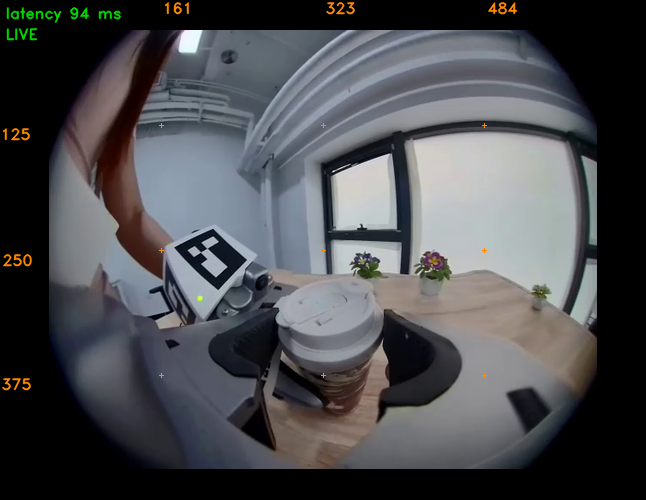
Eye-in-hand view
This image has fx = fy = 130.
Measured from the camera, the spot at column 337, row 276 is 65.8 cm away.
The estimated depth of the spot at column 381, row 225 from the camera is 116.7 cm.
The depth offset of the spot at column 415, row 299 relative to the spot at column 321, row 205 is -109.9 cm.
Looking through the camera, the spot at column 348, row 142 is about 100.0 cm away.
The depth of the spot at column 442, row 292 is 38.2 cm.
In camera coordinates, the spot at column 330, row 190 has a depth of 145.4 cm.
